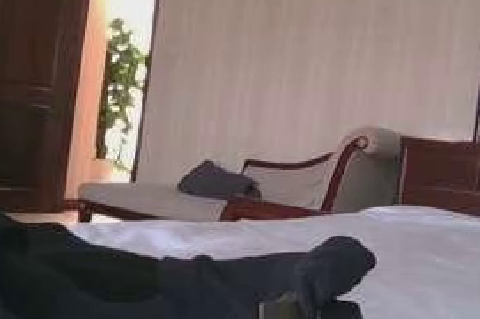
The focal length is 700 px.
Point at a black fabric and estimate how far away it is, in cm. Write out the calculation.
Position in the image: (211, 183)
Edge pixels: (187, 174), (258, 189)
Size in the image = sqrt((258 - 187)^2 + (189 - 174)^2) = 73 px
Physical size: about 45.7 cm
Depth = focal length * physical size / size in the image = 700 * 45.7 / 73 = 438.2 cm
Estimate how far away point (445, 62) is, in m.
3.81
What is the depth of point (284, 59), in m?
4.36
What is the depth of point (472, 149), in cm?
322.7
